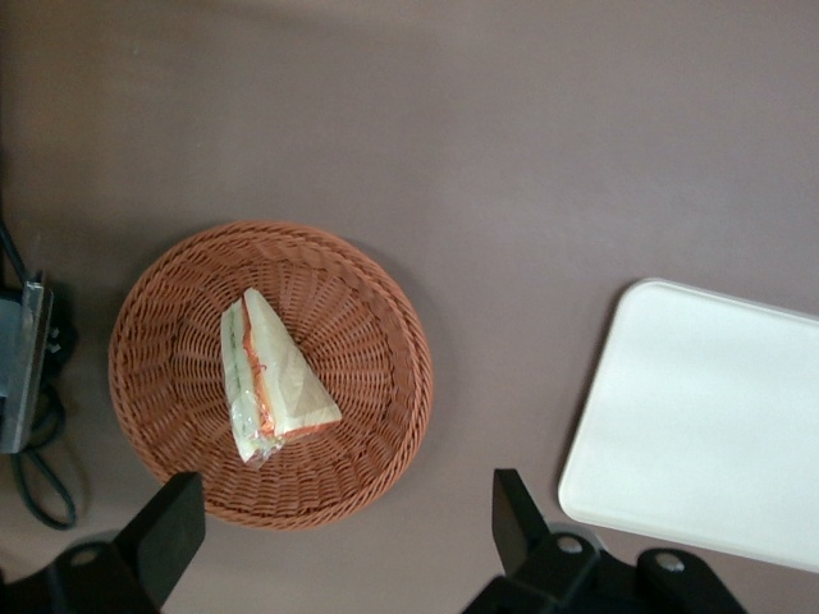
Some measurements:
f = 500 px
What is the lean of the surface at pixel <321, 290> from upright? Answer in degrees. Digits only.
83
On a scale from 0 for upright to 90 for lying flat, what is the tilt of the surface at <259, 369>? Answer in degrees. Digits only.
47
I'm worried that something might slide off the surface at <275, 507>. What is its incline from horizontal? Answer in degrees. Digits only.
56
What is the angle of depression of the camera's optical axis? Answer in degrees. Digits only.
79
